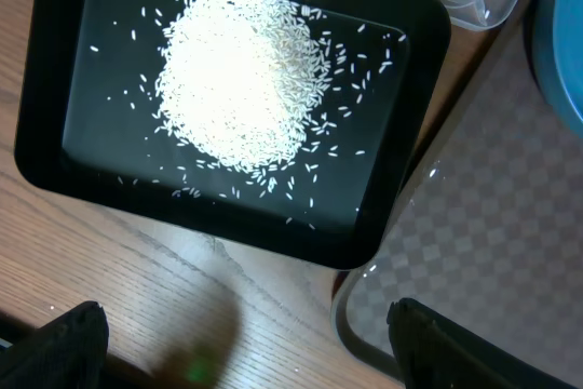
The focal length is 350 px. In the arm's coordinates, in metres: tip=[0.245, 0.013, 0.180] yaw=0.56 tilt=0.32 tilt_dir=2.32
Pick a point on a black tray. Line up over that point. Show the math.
Black tray: at (89, 146)
Going straight down, the gripper lands at: (257, 202)
Gap right in the picture ≈ -0.140 m
Gap up in the picture ≈ 0.044 m
Picture right, in the arm's axes = (cos(yaw), sin(yaw)) = (cos(0.56), sin(0.56)) = (0.847, 0.531)
Picture up, in the arm's axes = (-sin(yaw), cos(yaw)) = (-0.531, 0.847)
Move = gap right × picture right + gap up × picture up = -0.140 × (0.847, 0.531) + 0.044 × (-0.531, 0.847) = (-0.142, -0.037) m
New position = tip + move = (0.245, 0.013) + (-0.142, -0.037) = (0.103, -0.024) m
Distance to move = √((-0.142)² + (-0.037)²) = 0.147 m
Lined up before moving (within 0.02 m)? 0.147 ≥ 0.02, so no
